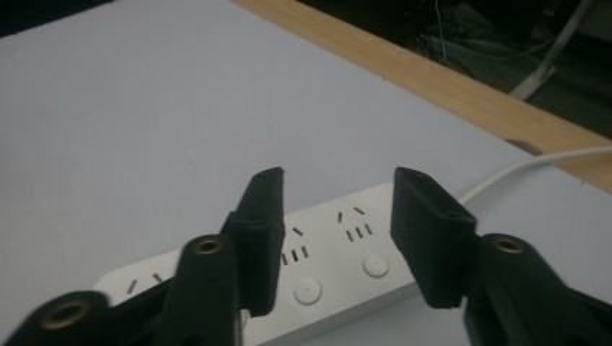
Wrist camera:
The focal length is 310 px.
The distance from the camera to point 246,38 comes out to 39.0cm.
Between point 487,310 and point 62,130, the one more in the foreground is point 487,310.
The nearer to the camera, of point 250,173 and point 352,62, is point 250,173.
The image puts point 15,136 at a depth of 28.8cm.
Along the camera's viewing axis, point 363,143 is 27.6cm out.
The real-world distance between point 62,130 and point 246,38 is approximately 22.4cm.
